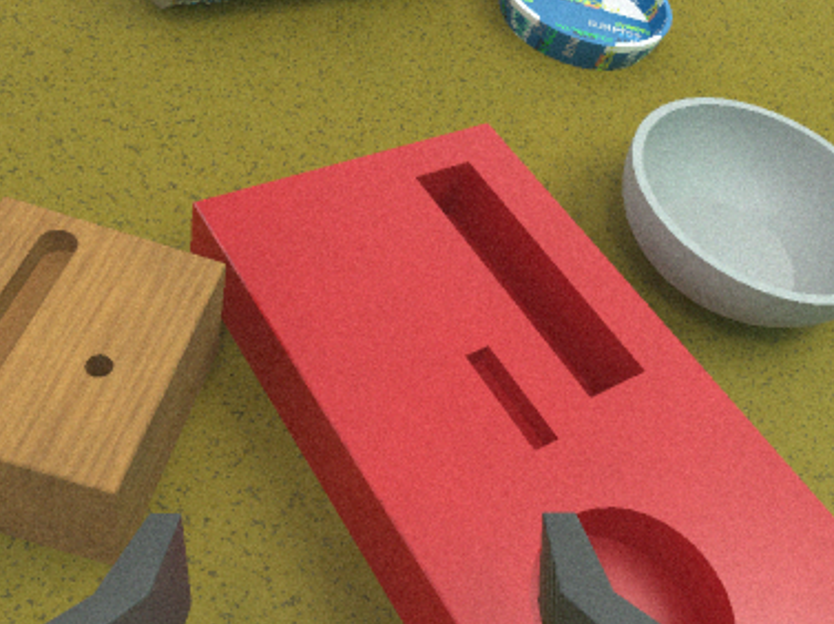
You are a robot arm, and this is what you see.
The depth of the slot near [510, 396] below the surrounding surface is 0.7 cm.
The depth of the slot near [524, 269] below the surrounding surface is 2.3 cm.
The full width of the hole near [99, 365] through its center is 0.6 cm.
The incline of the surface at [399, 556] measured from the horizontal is 89°.
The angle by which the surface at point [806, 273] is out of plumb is 51°.
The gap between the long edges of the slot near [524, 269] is 2.0 cm.
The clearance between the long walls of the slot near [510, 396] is 0.8 cm.
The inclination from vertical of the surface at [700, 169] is 43°.
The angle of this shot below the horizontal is 50°.
